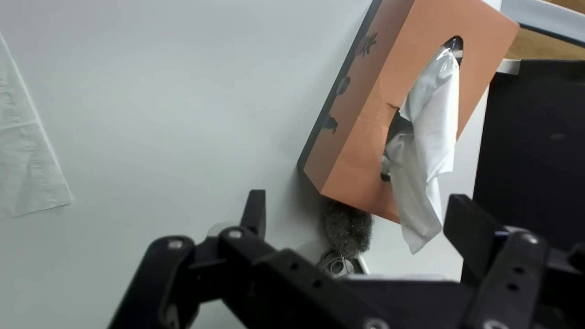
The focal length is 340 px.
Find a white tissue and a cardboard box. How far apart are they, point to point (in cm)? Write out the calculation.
White tissue: at (421, 146), depth ≈ 29.2 cm
Cardboard box: at (407, 28), depth ≈ 31.2 cm
Difference across the image ≈ 11.2 cm
Depth difference = 31.2 - 29.2 = 2.0 cm
Distance = sqrt(difference across the image^2 + depth difference^2) = sqrt(11.2^2 + 2.0^2) = 11.4 cm
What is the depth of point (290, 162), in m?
0.460
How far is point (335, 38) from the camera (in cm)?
42.6
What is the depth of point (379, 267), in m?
0.531
